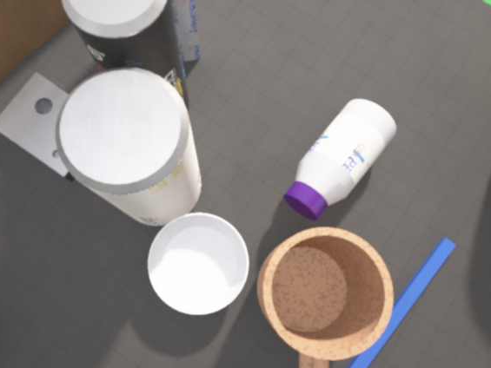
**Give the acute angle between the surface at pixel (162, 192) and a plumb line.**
0°

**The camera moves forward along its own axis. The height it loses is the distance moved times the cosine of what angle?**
14°

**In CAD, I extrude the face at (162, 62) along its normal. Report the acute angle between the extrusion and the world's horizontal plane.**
0°

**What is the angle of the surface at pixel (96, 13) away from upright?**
90°

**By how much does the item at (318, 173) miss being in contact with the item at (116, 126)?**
6 centimeters

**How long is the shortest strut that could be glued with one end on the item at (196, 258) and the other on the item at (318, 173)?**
4 centimeters

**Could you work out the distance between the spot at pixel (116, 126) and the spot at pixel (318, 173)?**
14 centimeters

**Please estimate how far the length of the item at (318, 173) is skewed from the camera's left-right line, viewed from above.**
51°

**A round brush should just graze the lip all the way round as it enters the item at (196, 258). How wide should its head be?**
7 centimeters

